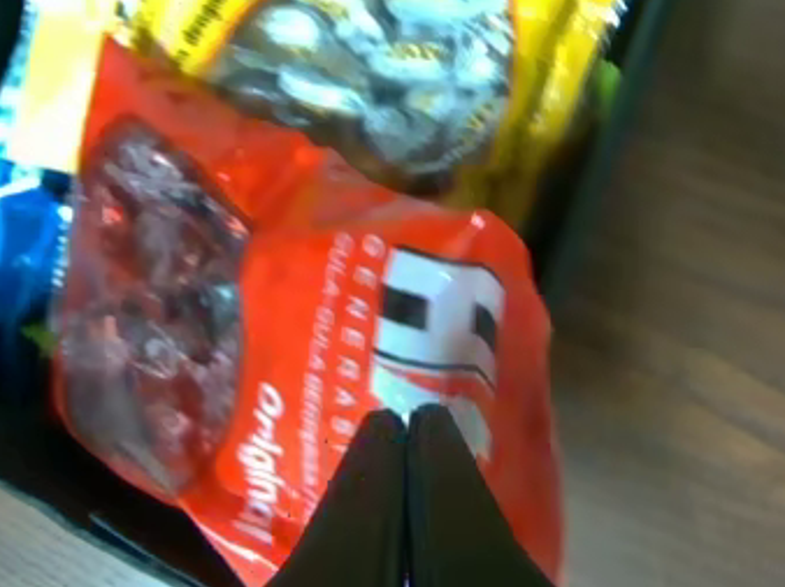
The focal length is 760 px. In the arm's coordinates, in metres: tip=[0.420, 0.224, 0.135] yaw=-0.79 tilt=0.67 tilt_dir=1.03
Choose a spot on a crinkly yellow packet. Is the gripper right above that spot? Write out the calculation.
Crinkly yellow packet: at (393, 26)
Going straight down, the gripper lands at: (486, 400)
Gap right in the picture ≈ -0.018 m
Gap up in the picture ≈ 0.097 m
Picture right, in the arm's axes = (cos(yaw), sin(yaw)) = (cos(-0.79), sin(-0.79)) = (0.704, -0.710)
Picture up, in the arm's axes = (-sin(yaw), cos(yaw)) = (0.710, 0.704)
Move = gap right · picture right + gap up · picture up = -0.018 · (0.704, -0.710) + 0.097 · (0.710, 0.704) = (0.056, 0.081) m
New position = tip + move = (0.420, 0.224) + (0.056, 0.081) = (0.476, 0.305) m
Length of the move = √(0.056² + 0.081²) = 0.098 m
Lined up (within 0.02 m)? 0.098 ≥ 0.02, so no
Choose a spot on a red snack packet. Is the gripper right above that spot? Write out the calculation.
Red snack packet: at (291, 300)
Going straight down, the gripper lands at: (486, 400)
Gap right in the picture ≈ -0.026 m
Gap up in the picture ≈ 0.023 m
Picture right, in the arm's axes = (cos(yaw), sin(yaw)) = (cos(-0.79), sin(-0.79)) = (0.704, -0.710)
Picture up, in the arm's axes = (-sin(yaw), cos(yaw)) = (0.710, 0.704)
Move = gap right · picture right + gap up · picture up = -0.026 · (0.704, -0.710) + 0.023 · (0.710, 0.704) = (-0.002, 0.035) m
New position = tip + move = (0.420, 0.224) + (-0.002, 0.035) = (0.418, 0.259) m
Length of the move = √((-0.002)² + 0.035²) = 0.035 m
Lined up (within 0.02 m)? 0.035 ≥ 0.02, so no
